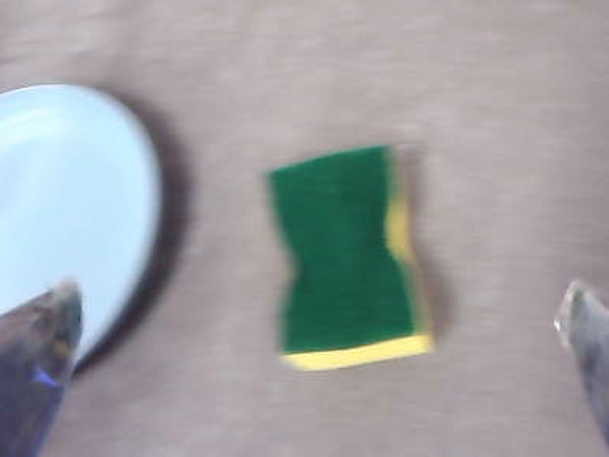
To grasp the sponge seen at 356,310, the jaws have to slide right.
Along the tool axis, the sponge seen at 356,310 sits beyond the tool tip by 16.6 centimetres.
